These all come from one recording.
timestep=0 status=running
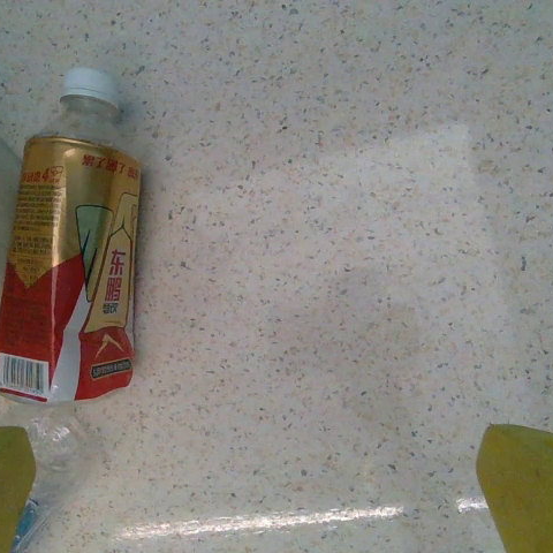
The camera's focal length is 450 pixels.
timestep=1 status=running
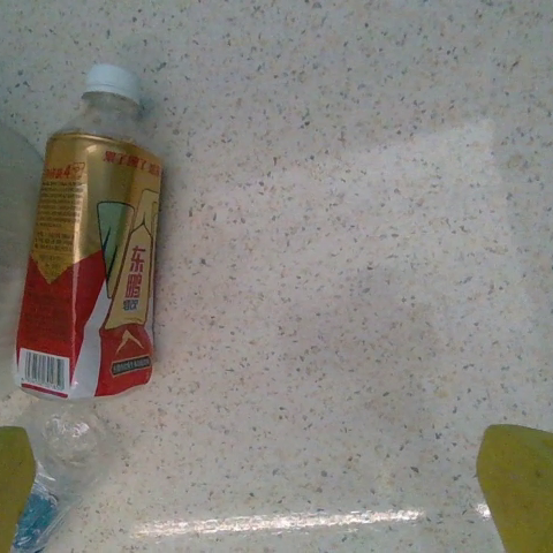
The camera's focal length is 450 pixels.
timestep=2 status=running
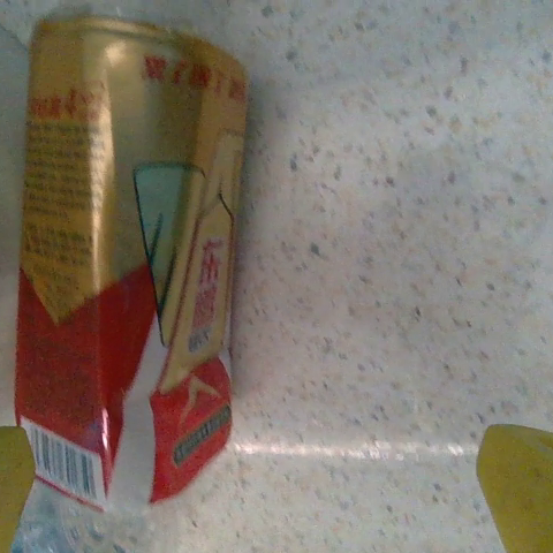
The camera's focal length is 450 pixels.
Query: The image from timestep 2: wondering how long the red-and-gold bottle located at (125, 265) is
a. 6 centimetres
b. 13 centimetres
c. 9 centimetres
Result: b.
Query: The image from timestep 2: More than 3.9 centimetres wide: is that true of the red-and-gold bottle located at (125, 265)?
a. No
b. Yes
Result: b.
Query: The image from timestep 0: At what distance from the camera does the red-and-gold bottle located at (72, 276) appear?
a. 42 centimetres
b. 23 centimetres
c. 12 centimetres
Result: b.
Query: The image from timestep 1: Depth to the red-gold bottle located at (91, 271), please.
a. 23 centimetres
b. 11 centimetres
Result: a.
